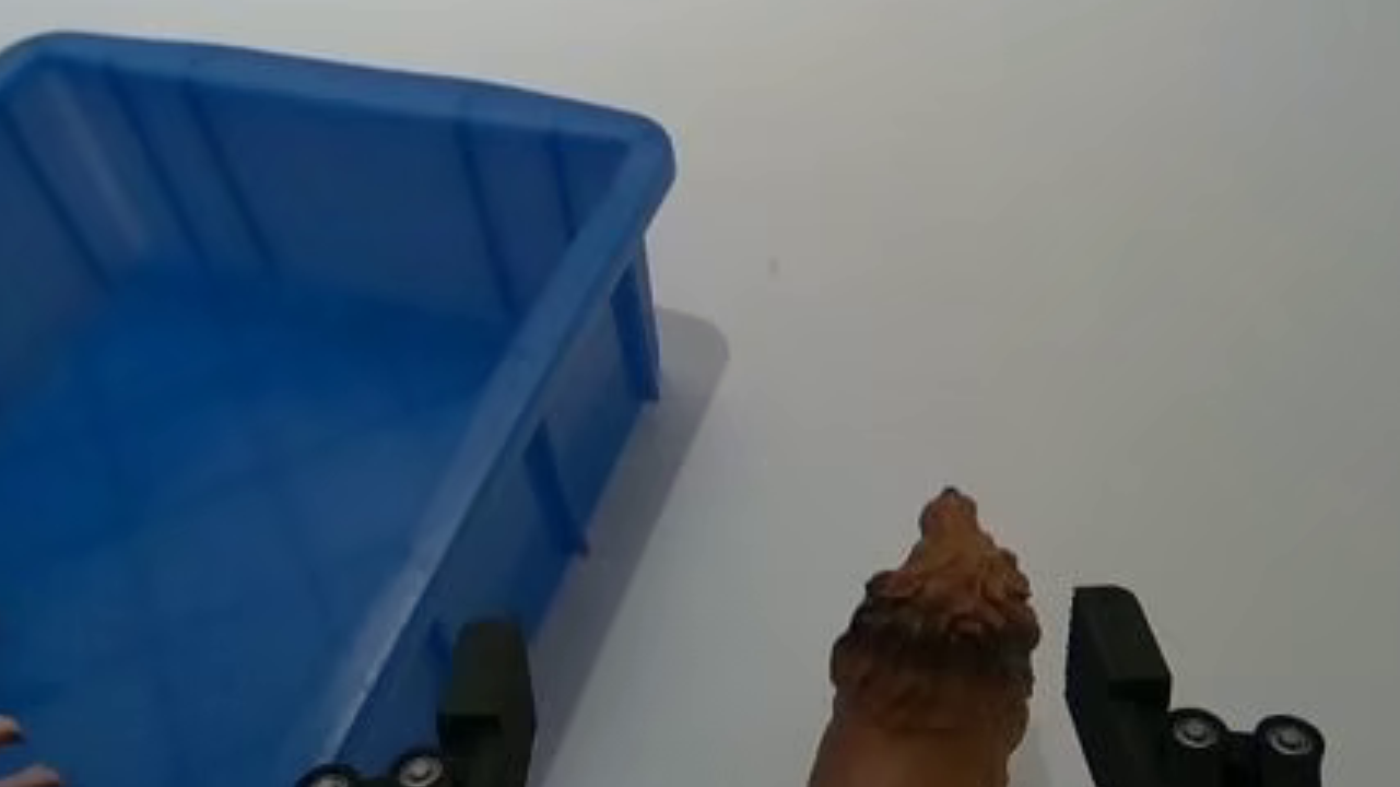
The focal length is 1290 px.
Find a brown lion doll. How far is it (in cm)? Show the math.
Pixel: (922, 709)
Opposite edges: (835, 691), (1022, 739)
Apparent span = sqrt((1022 - 835)**2 + (739 - 691)**2) = 193 px
True span ~ 3.2 cm
Distance = focal length * true span / apparent span = 1290 * 3.2 / 193 = 21.4 cm
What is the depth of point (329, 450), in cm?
31.1
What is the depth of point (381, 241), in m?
0.327
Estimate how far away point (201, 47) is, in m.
0.312
